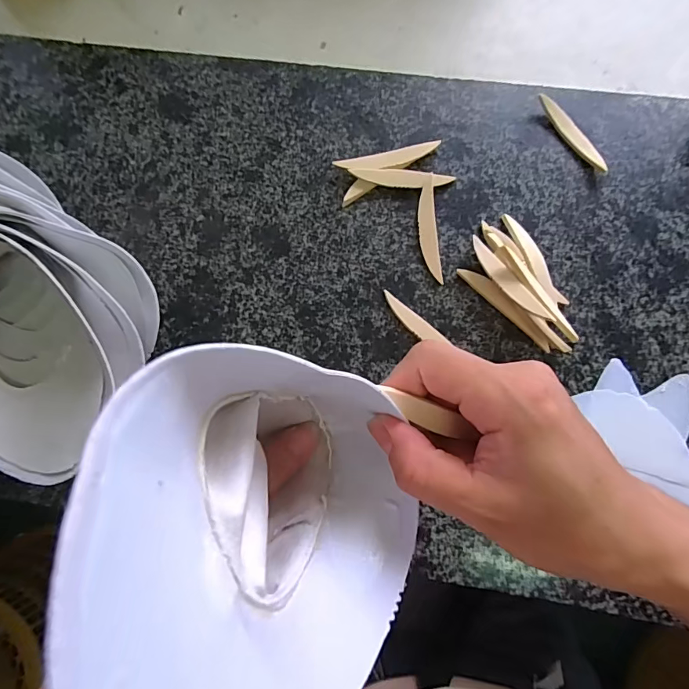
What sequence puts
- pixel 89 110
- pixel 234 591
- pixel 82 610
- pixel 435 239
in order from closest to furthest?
pixel 82 610 < pixel 234 591 < pixel 435 239 < pixel 89 110

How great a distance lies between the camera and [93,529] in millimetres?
82

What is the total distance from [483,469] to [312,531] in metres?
0.078

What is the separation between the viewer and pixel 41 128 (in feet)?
1.211

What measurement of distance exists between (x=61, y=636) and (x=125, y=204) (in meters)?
0.351

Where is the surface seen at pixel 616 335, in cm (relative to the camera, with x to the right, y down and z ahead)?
(19.5, -0.6, 31.5)

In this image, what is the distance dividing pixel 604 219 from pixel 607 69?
0.507 ft

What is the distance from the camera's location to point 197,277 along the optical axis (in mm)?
340

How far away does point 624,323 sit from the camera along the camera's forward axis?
31.6 centimetres

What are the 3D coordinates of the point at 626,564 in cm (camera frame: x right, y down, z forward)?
(10.4, 8.1, 16.3)

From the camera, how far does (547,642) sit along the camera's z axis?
363 millimetres

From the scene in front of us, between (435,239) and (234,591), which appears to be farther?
(435,239)

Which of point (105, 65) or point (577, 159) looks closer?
point (577, 159)

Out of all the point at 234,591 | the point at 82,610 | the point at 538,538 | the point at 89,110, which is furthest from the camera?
the point at 89,110

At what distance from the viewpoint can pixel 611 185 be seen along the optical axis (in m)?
0.335

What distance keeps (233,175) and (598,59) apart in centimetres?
33.4

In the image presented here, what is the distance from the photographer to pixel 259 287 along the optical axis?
1.101 ft

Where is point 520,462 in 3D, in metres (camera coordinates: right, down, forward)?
(0.065, 0.043, 0.163)

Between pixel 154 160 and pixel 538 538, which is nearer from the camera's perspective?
pixel 538 538

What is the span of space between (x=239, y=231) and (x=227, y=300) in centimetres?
5.7

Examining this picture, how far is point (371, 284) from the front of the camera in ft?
1.089

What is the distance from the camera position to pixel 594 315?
1.045 feet

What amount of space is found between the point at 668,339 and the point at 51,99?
0.531 metres
